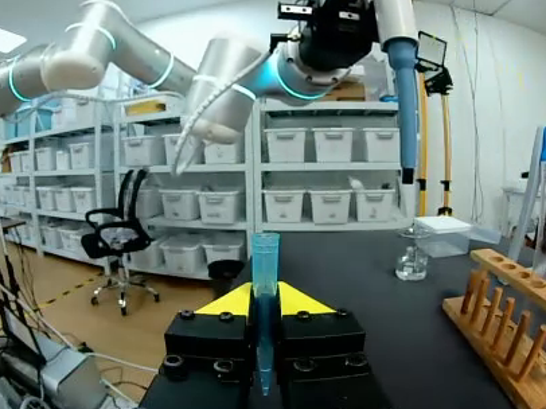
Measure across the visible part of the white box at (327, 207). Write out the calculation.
Physical size ≈ 24.8 cm
Edges: (312, 207), (348, 207)
Apparent size = 348 − 312 = 36 px
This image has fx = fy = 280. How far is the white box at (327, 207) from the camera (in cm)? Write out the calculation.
Depth = focal length × physical size ÷ apparent size = 280 × 24.8 ÷ 36 = 192.9 cm
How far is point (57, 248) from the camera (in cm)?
238.9
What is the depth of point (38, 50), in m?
0.381
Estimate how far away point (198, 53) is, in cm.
251.6
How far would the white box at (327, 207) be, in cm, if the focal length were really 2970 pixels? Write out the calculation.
Depth = focal length × physical size ÷ apparent size = 2970 × 24.8 ÷ 36 = 2046.0 cm
